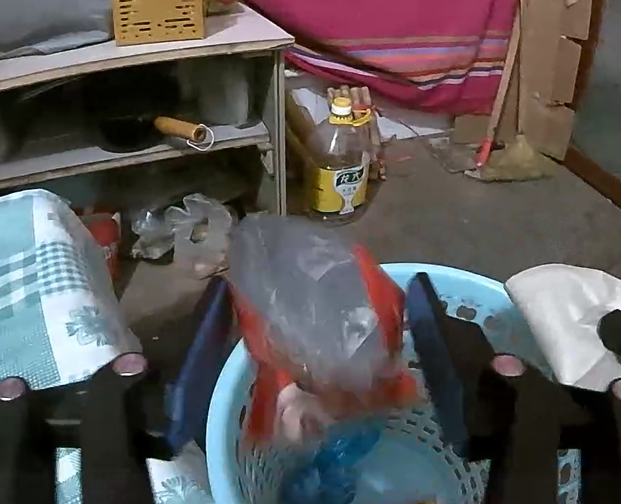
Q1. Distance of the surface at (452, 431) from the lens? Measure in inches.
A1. 3.1 in

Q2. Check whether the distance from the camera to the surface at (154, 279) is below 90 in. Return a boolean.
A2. true

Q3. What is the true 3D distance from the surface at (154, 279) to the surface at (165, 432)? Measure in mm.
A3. 944 mm

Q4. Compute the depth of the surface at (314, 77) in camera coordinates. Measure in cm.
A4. 114.2 cm

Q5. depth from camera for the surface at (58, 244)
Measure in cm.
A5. 32.8 cm

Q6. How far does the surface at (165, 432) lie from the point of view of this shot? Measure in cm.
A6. 7.1 cm

